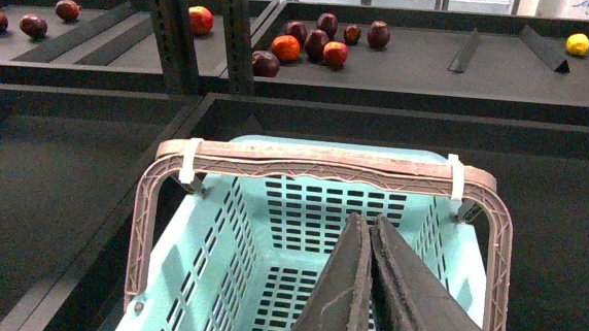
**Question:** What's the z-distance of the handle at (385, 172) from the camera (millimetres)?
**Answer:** The handle at (385, 172) appears at a camera distance of 307mm.

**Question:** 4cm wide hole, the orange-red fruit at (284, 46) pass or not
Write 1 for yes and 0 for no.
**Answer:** 0

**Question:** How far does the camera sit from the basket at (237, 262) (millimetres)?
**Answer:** The distance from the camera to the basket at (237, 262) is 523mm.

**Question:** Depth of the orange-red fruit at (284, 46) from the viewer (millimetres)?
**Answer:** The camera is separated from the orange-red fruit at (284, 46) by 1329mm.

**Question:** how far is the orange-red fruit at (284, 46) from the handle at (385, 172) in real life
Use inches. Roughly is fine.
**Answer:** A string stretched from the handle at (385, 172) to the orange-red fruit at (284, 46) would measure 43in.

